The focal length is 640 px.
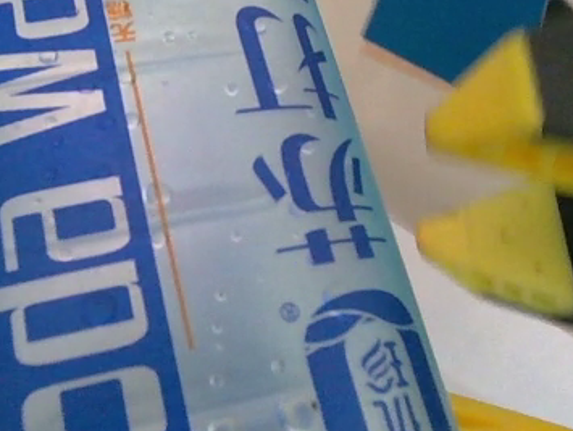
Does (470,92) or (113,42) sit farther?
(470,92)

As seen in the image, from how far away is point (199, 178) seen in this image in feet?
0.20

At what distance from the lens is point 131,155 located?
2.41 inches

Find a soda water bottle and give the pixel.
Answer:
(173, 202)

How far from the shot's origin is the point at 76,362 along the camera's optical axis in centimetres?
5.4

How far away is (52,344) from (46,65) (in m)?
0.03

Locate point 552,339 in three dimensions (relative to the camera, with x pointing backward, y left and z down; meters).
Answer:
(-0.592, -0.234, 0.109)

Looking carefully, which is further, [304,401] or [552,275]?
[552,275]

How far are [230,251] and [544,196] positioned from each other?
23.7 cm

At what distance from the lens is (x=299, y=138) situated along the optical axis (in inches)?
2.63

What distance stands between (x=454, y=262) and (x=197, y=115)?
0.699ft

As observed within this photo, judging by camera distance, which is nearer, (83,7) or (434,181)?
(83,7)

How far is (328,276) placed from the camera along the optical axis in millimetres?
62

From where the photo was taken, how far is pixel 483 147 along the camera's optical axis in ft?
0.62

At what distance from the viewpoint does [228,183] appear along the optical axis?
0.205ft

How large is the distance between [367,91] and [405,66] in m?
0.05

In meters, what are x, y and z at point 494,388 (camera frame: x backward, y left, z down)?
(-0.531, -0.164, 0.137)

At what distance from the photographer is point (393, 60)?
25.92 inches
